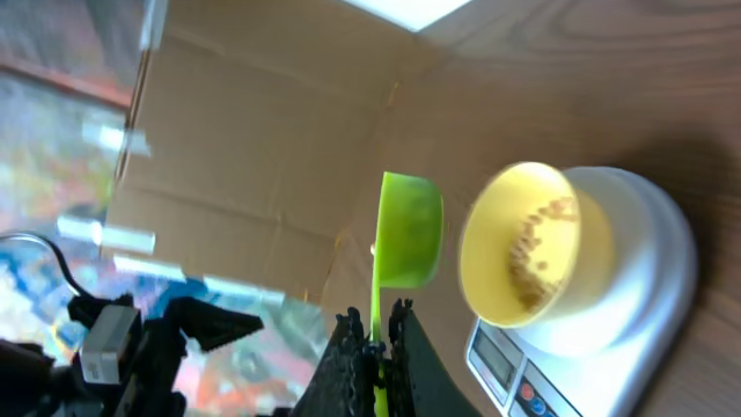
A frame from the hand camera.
> If you counted objects on each side of the photo's vertical midline, which side's count, left or right, would include the white scale near column 567, row 366?
right
> Should the camera pan left to bring the yellow bowl near column 570, row 258 to the centre of the shot?
no
